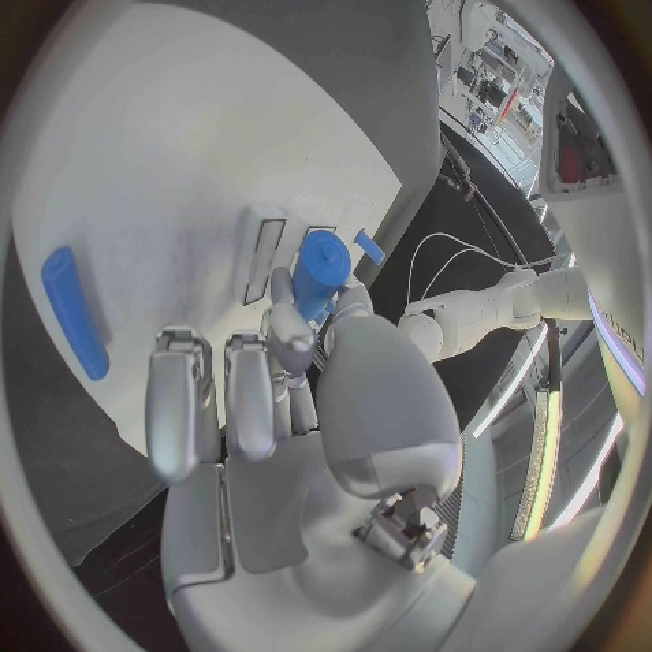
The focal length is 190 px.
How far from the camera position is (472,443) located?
170.9 cm

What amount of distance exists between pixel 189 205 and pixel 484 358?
4.071ft

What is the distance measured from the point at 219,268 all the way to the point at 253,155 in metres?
0.06

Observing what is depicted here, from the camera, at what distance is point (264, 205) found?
0.313 ft

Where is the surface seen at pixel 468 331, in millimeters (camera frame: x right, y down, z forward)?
(287, 9, 308)

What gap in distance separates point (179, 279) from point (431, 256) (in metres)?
0.75

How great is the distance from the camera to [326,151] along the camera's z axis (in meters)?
0.10

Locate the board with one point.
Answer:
(149, 175)

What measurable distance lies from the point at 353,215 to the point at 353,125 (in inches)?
3.57

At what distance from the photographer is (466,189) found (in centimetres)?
47.7

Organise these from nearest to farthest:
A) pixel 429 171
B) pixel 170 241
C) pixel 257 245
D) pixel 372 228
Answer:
pixel 170 241, pixel 257 245, pixel 372 228, pixel 429 171

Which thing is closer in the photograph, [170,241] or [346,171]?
[170,241]

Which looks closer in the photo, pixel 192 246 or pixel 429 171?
pixel 192 246

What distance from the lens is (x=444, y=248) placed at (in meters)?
0.59

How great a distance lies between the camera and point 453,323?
1.017 ft

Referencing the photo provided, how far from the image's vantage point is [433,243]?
0.59 m

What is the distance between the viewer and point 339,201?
0.505 ft

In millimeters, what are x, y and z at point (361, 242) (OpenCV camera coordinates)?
(45, -84, 221)
